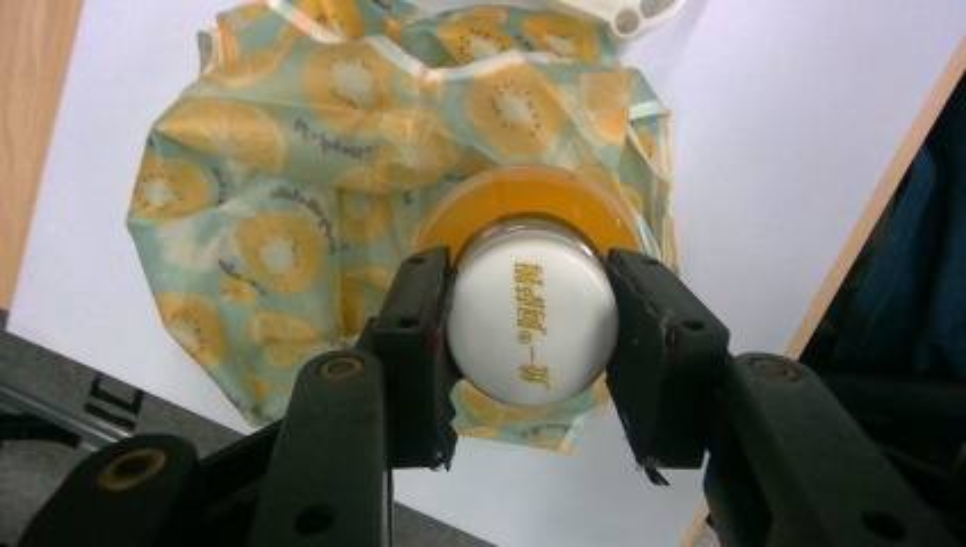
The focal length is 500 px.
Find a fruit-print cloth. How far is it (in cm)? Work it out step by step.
Position in the image: (361, 101)
Edge pixels: (143, 258), (624, 68)
Apparent size = sqrt((624 - 143)**2 + (258 - 68)**2) = 517 px
Real size ~ 25.8 cm
Distance = focal length * real size / apparent size = 500 * 25.8 / 517 = 25.0 cm
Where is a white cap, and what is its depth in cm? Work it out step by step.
Position in the image: (531, 327)
Edge pixels: (531, 222), (531, 404)
Apparent size = 404 - 222 = 182 px
Real size ~ 3.4 cm
Distance = focal length * real size / apparent size = 500 * 3.4 / 182 = 9.3 cm
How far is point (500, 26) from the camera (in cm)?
24.6
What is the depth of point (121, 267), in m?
0.345
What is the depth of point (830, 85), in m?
0.289
